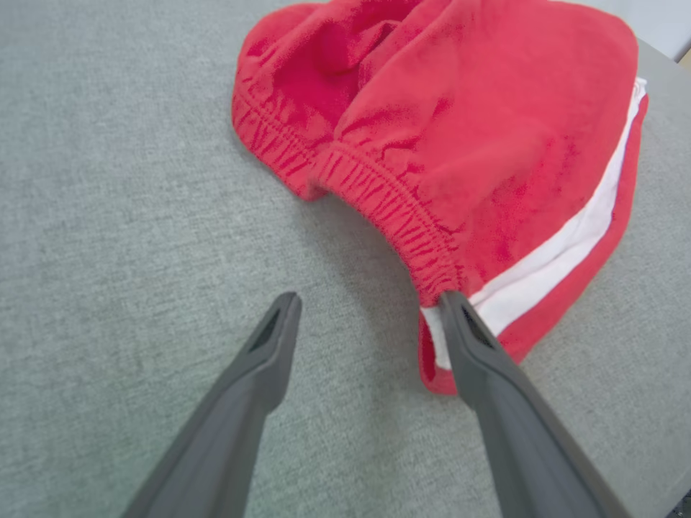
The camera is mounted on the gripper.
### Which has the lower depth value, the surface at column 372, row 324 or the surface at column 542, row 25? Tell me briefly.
The surface at column 372, row 324 is closest.

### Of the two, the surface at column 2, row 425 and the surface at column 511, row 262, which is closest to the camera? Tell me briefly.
The surface at column 2, row 425 is closer.

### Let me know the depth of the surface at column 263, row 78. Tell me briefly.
I'd estimate 13.9 cm.

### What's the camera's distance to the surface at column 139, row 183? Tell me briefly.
Depth: 12.7 cm.

